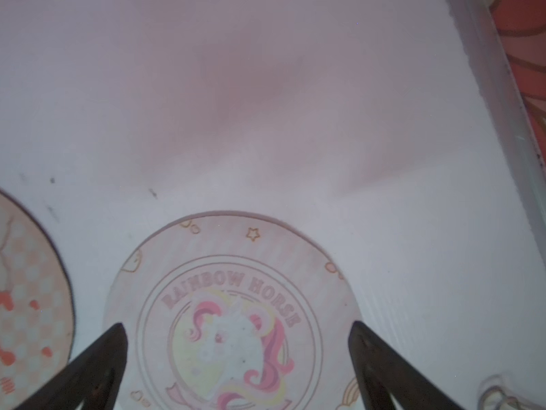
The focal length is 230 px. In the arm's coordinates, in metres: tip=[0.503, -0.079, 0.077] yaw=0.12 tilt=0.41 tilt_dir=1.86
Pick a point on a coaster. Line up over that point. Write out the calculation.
Coaster: at (233, 303)
Spot straight below the gripper: (249, 281)
Offset right in the picture ≈ -0.010 m
Offset up in the picture ≈ -0.016 m
Picture right, in the arm's axes = (cos(yaw), sin(yaw)) = (cos(0.12), sin(0.12)) = (0.993, 0.120)
Picture up, in the arm's axes = (-sin(yaw), cos(yaw)) = (-0.120, 0.993)
Move = offset right × picture right + offset up × picture up = -0.010 × (0.993, 0.120) + (-0.016) × (-0.120, 0.993) = (-0.008, -0.017) m
Goal = tip + move = (0.503, -0.079) + (-0.008, -0.017) = (0.495, -0.096) m
Distance to move = √((-0.008)² + (-0.017)²) = 0.019 m
Lined up before moving (within 0.02 m)? 0.019 < 0.02, so yes
